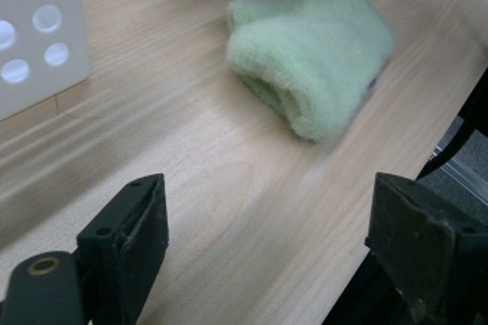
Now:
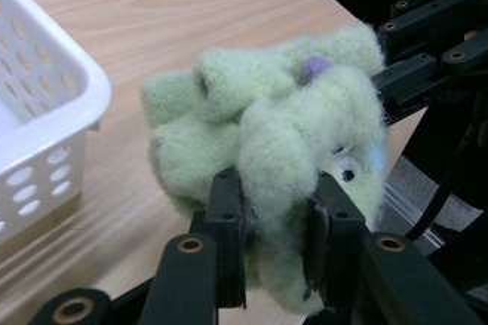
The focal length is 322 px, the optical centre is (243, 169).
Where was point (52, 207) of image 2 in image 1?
[51, 86]
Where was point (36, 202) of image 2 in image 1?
[24, 65]
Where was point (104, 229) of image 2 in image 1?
[117, 121]
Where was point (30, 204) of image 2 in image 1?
[15, 64]
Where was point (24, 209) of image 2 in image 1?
[8, 72]
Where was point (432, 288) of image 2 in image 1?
on the gripper
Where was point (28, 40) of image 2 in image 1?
out of view
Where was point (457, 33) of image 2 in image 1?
out of view
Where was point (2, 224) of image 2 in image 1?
out of view
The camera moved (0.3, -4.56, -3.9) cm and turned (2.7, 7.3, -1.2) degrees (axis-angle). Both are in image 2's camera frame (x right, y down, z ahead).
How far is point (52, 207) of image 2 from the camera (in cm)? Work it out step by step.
In image 1: (51, 86)
Lens distortion: small
Without the rotation = (51, 86) rotated by (-2.7, -7.3, 1.2) degrees = (-5, 91)
Parallax in y = 91 - 207 = -116 px
Pixels from centre = 91 - 169 = -78 px
Depth = (focal length · move down - pixels from centre · move ahead) / parallax = (322 · (-4.56) - (-78) · (-3.9)) / (-116) = (-1468.32 - 304.2) / (-116) = -1772.52 / (-116) = 15.3 cm
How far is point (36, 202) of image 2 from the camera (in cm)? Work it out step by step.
In image 1: (24, 65)
Lens distortion: small
Without the rotation = (24, 65) rotated by (-2.7, -7.3, 1.2) degrees = (-36, 66)
Parallax in y = 66 - 202 = -136 px
Pixels from centre = 66 - 169 = -103 px
Depth = (focal length · move down - pixels from centre · move ahead) / parallax = (322 · (-4.56) - (-103) · (-3.9)) / (-136) = (-1468.32 - 401.7) / (-136) = -1870.02 / (-136) = 13.8 cm
